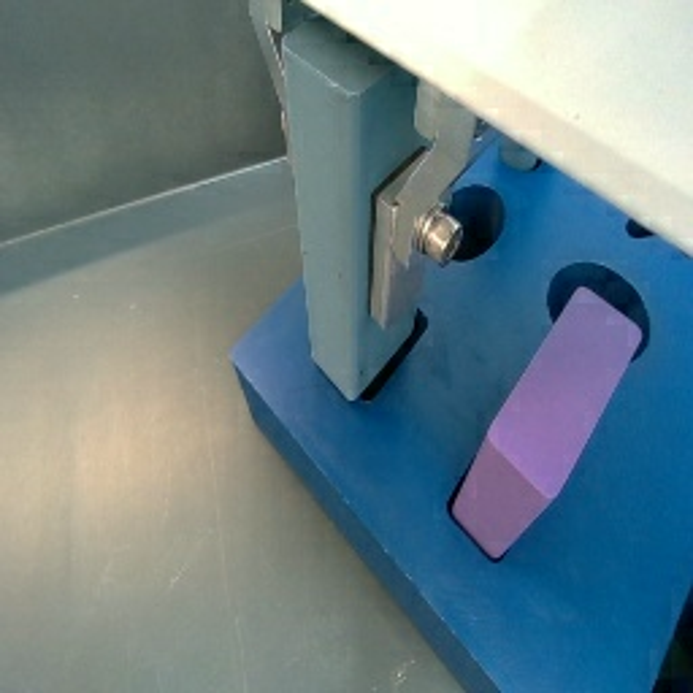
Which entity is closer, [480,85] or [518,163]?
[480,85]

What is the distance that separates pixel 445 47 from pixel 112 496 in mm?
214

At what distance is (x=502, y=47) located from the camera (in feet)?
0.22

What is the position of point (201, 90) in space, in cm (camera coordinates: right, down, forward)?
(-9.0, -12.6, 27.5)

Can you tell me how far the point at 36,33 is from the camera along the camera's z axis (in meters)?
0.24

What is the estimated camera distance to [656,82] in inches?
2.27

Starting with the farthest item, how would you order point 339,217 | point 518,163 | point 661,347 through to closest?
point 518,163 → point 661,347 → point 339,217

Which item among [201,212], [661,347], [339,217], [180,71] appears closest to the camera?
[339,217]

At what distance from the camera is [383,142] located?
0.347 ft

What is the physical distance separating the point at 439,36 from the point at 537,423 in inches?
2.98

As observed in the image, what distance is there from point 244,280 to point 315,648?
0.16m

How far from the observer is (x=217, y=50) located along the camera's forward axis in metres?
0.27

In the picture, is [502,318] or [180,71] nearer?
[502,318]

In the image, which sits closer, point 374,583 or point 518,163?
point 374,583

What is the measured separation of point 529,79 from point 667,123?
0.02 meters

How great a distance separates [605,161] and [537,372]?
0.06 meters

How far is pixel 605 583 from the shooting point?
5.45 inches

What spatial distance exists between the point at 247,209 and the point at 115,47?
103 mm

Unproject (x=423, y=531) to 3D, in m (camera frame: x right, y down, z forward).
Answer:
(0.030, 0.049, 0.148)

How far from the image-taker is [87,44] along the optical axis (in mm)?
245

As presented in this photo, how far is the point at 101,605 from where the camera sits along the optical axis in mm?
189

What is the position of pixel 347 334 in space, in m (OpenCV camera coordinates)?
(0.003, -0.003, 0.149)

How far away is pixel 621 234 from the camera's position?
20.1cm
